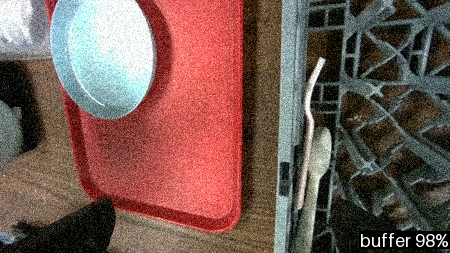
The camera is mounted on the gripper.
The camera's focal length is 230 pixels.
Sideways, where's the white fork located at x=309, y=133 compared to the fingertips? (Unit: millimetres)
81 millimeters right to line up with the white fork located at x=309, y=133.
